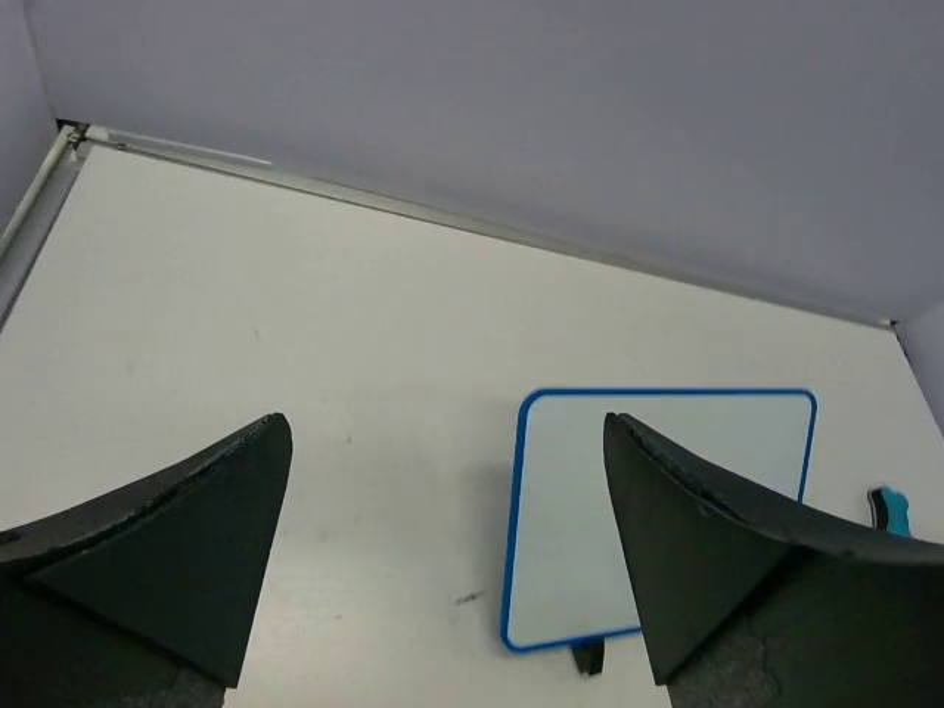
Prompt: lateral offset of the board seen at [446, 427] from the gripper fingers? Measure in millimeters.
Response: Left: 20 millimetres

